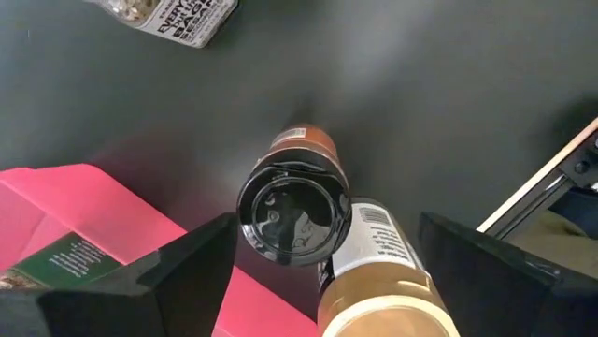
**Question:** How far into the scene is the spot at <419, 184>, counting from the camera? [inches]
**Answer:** Its depth is about 8.6in.

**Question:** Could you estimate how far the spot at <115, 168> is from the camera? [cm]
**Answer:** 22.4cm or so.

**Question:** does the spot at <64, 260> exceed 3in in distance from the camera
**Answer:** Yes

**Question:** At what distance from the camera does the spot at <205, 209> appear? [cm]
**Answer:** That's 23.0cm.

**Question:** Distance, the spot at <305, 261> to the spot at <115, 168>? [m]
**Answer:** Around 0.179m.

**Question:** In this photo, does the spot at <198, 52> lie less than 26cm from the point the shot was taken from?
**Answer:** Yes

